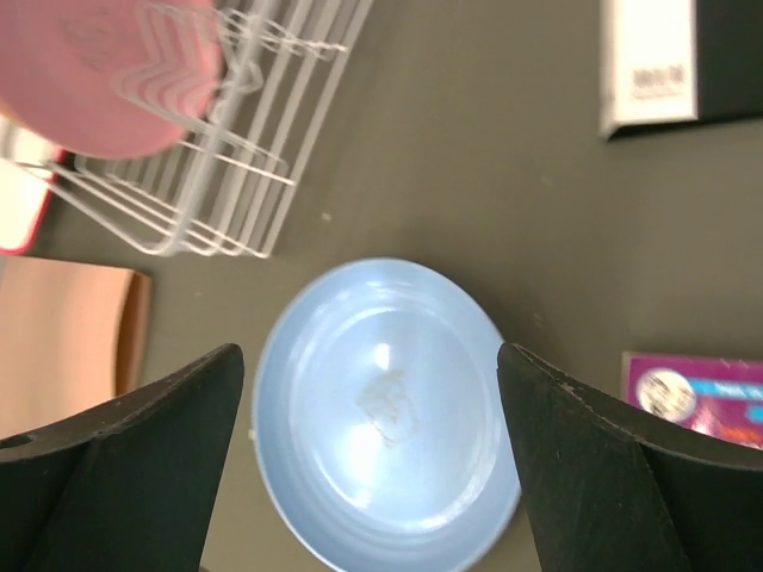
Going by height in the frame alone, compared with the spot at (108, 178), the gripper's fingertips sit lower.
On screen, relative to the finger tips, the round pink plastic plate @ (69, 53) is higher.
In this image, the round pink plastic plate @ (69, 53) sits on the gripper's left.
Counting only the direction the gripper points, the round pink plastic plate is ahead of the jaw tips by 12 inches.
